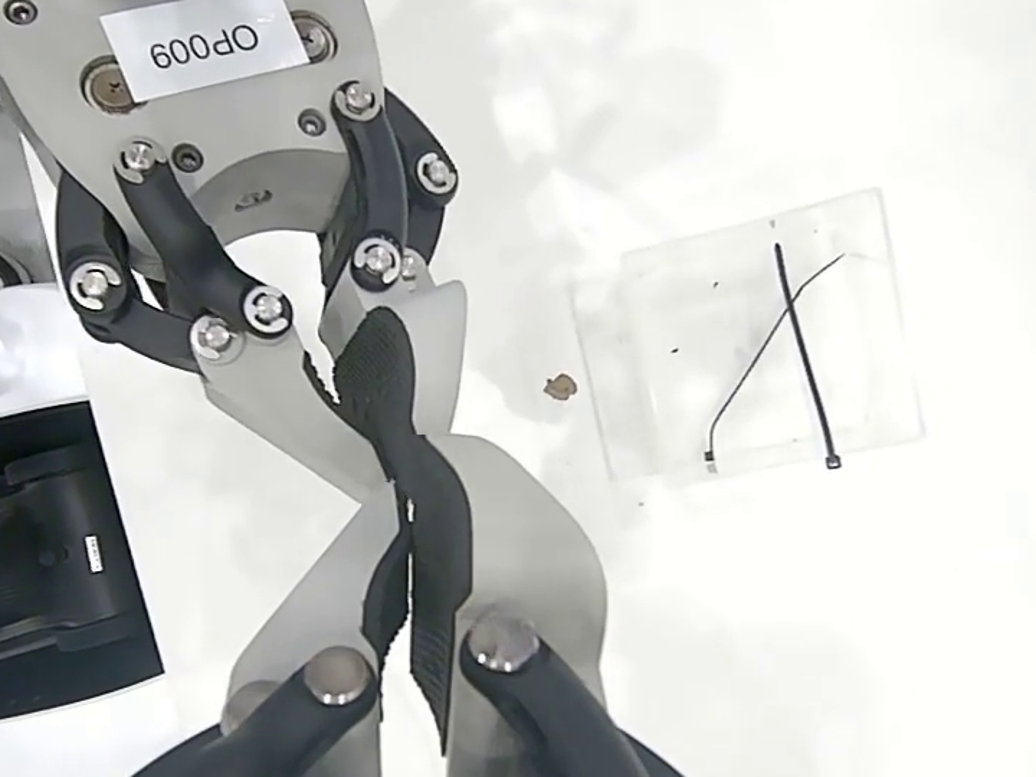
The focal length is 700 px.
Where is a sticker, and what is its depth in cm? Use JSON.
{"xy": [219, 36], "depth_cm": 13.4}
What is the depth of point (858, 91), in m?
0.28
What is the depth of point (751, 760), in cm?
31.0
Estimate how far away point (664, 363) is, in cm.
30.5
